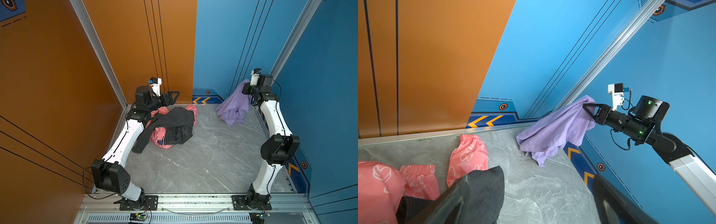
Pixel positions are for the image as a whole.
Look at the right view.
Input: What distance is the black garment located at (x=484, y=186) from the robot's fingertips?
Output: About 22.9 centimeters.
